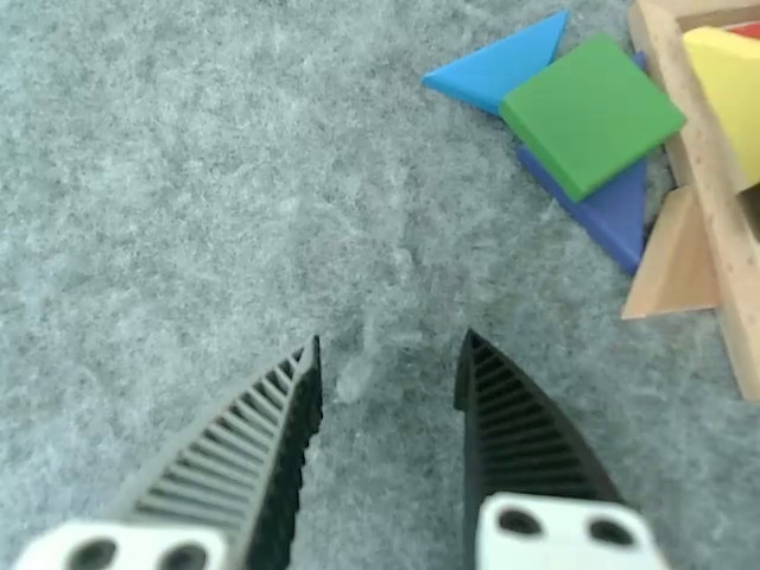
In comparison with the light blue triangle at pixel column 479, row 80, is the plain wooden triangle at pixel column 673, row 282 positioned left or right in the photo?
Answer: right
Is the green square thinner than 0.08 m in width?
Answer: yes
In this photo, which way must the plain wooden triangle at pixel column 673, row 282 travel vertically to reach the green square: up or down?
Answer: up
